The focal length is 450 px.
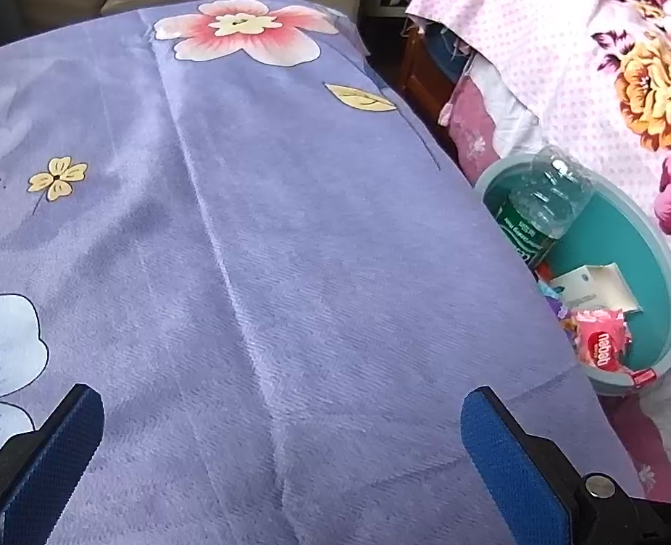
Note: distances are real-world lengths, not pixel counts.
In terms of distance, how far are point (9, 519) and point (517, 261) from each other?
0.818 ft

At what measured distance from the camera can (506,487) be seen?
0.289 feet

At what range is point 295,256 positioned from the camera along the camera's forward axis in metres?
0.21

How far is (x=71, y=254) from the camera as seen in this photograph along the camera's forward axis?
7.74 inches

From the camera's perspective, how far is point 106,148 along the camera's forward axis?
243 mm

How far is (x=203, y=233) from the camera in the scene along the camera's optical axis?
0.708 ft

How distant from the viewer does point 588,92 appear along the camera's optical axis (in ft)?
1.42

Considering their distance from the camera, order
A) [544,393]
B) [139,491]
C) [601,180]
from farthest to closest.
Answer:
[601,180] → [544,393] → [139,491]

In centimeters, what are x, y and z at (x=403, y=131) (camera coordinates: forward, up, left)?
(28.4, 9.3, -4.6)

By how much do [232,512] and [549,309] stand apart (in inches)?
7.28

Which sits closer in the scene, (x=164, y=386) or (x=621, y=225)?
(x=164, y=386)

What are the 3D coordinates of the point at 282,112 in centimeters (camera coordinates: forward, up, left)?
(27.4, 10.4, 3.3)

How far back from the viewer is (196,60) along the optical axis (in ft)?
0.97

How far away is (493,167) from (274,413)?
0.953ft

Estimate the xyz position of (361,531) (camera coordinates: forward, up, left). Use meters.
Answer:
(0.148, -0.098, -0.012)

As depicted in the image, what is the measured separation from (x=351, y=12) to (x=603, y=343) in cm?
98.6

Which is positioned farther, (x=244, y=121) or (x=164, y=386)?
(x=244, y=121)

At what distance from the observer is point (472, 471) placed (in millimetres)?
167

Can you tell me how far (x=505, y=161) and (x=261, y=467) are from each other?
331mm

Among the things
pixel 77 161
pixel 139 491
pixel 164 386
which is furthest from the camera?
pixel 77 161

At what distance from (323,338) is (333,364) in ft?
0.04

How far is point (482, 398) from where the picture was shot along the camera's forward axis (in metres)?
0.11

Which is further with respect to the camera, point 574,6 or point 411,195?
point 574,6
